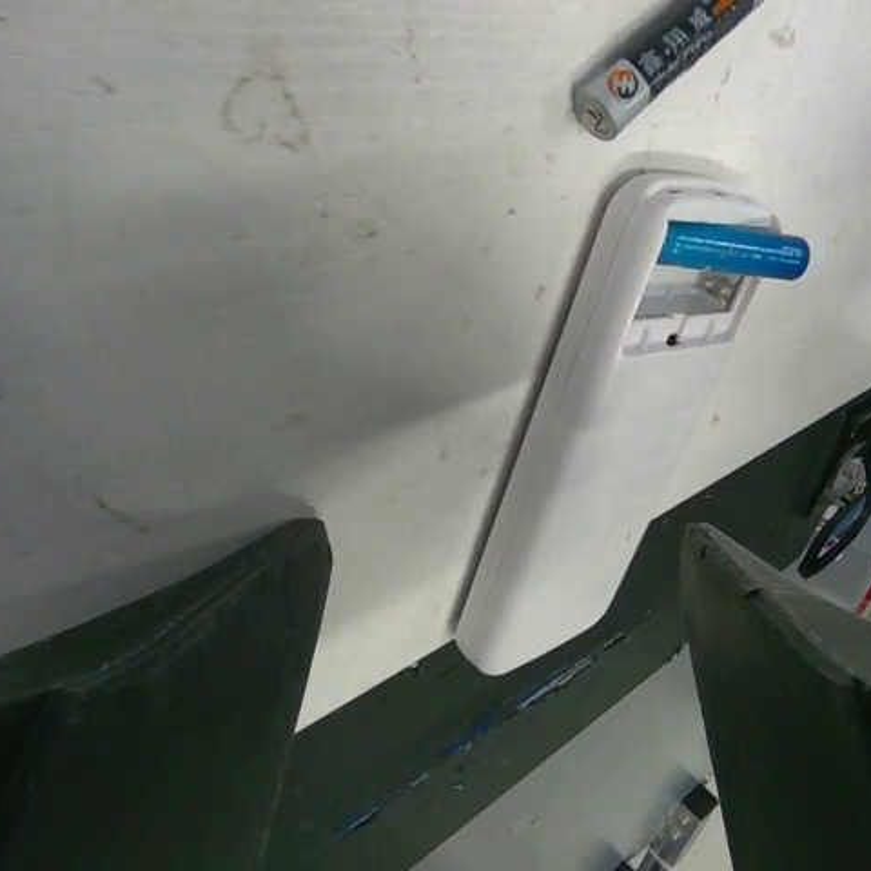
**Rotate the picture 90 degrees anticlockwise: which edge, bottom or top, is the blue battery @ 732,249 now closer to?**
Top

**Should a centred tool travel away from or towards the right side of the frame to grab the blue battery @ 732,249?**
Towards

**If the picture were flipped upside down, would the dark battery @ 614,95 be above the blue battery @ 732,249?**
No

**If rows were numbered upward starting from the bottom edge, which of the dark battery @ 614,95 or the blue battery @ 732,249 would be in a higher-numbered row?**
The dark battery

